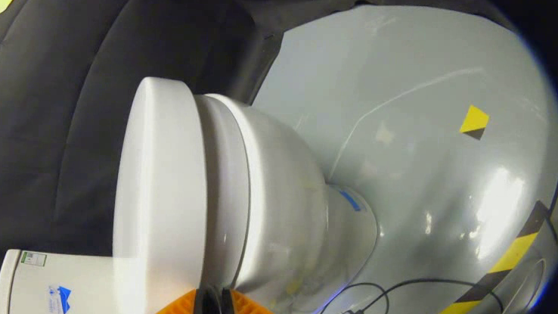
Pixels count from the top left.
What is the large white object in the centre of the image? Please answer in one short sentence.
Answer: It is a white toilet.
So how far away from us is the black cloth wall at [41, 133] in this picture? Use inches.
Answer: 19.4
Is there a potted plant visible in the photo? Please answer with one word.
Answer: No
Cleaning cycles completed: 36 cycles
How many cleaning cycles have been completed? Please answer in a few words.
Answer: 36 cycles
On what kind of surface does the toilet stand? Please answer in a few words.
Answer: A shiny grey floor.
